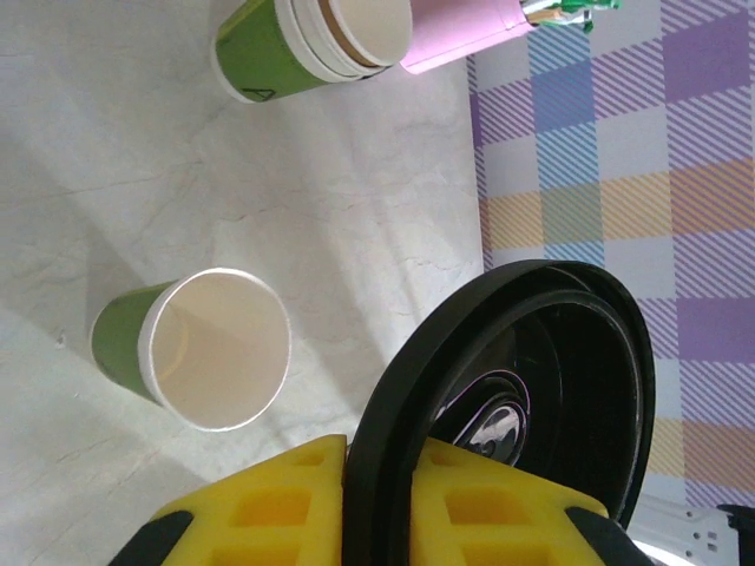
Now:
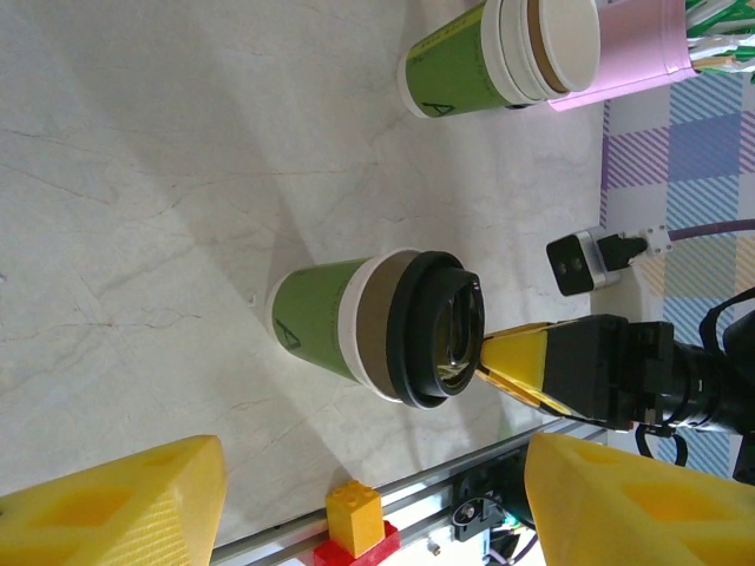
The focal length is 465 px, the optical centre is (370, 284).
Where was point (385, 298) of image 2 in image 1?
moved
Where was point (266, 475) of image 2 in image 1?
[118, 520]
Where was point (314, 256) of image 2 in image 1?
[138, 276]
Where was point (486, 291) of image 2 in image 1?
[357, 273]
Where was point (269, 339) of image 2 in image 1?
[95, 376]
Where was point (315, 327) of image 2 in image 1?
[121, 365]
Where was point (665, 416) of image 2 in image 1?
moved
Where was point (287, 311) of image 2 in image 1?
[101, 347]
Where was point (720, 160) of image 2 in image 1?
[577, 108]
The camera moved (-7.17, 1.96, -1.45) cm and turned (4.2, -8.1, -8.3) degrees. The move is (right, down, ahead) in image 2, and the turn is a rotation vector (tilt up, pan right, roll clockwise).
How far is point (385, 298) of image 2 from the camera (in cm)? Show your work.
Match in image 1: it moved, so can't triangulate
Depth by eye: about 23.4 cm
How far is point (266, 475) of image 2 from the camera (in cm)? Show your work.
Match in image 1: (118, 520)
Lens distortion: small
With the camera's turn undone = (118, 520) rotated by (-4.2, 8.1, 8.3) degrees = (158, 513)
Shift in x = 158 - 266 = -108 px
Pixels from centre = 158 - 370 = -212 px
Depth = (focal length * move right - pixels from centre * move ahead) / shift = (465 * (-7.17) - (-212) * (-1.45)) / (-108) = (-3334.05 - 307.4) / (-108) = -3641.45 / (-108) = 33.7 cm
